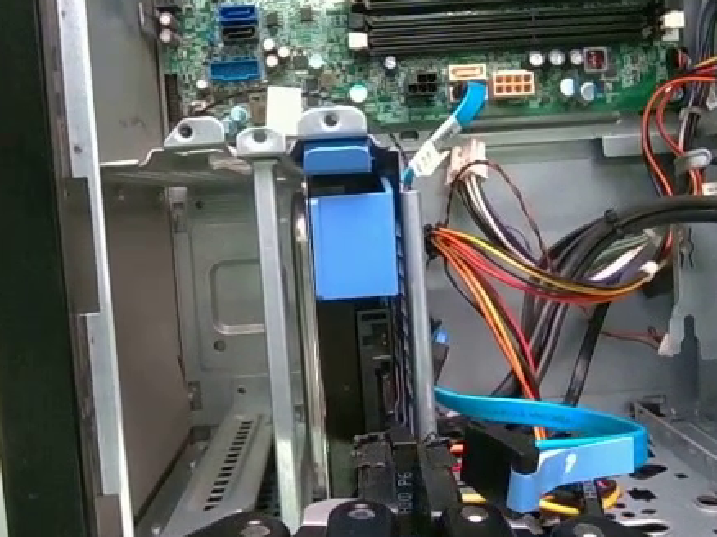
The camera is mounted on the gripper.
430 millimeters — is the spot at pixel <295, 274> closer than that to the camera? yep
Does the spot at pixel <426, 365> appear closer to the camera than the spot at pixel <541, 18> in this picture? yep
Using depth, how far is the spot at pixel <69, 84> from the spot at pixel <627, 180>? (in mm) Just the number. 259
